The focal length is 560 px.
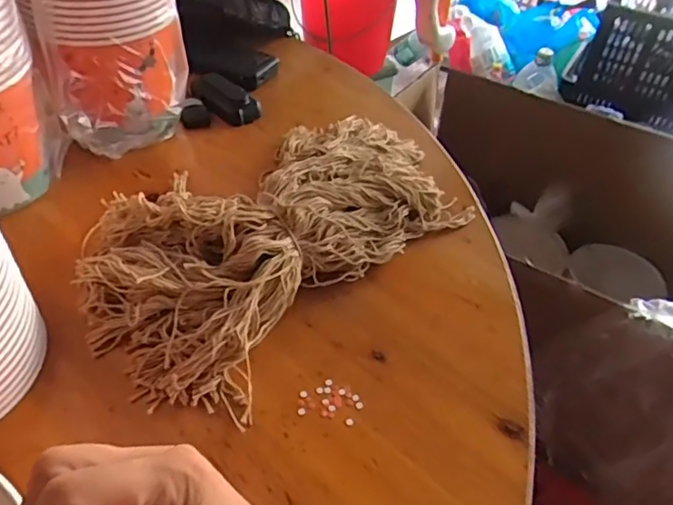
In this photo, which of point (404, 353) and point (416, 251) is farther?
point (416, 251)

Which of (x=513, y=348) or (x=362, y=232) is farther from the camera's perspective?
(x=362, y=232)

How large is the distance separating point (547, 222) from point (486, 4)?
5.934 ft

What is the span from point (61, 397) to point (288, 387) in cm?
17.7

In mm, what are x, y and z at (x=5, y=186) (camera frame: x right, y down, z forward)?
(-326, -65, 557)

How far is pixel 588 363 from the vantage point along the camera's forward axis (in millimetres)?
658

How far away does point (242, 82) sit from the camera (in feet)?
2.54

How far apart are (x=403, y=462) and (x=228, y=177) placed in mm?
393

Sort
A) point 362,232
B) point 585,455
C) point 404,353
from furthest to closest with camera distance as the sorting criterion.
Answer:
point 585,455 → point 362,232 → point 404,353

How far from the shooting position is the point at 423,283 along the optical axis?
0.55 meters

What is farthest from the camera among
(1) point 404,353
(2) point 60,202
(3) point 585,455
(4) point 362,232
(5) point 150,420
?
(3) point 585,455

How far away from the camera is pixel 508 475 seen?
16.23 inches

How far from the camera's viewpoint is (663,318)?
0.62 meters

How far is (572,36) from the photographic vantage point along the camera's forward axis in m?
2.00

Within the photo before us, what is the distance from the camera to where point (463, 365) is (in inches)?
18.95

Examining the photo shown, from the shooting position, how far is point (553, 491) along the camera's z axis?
2.254 ft

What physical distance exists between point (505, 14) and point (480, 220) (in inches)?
85.81

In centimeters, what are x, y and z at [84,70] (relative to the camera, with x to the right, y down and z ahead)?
(-26.1, -18.8, 58.4)

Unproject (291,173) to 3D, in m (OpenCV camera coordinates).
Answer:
(-0.044, -0.078, 0.558)

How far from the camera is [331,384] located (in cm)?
45.8

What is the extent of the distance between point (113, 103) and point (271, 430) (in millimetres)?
414

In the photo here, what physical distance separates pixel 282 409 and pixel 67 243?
29.5cm
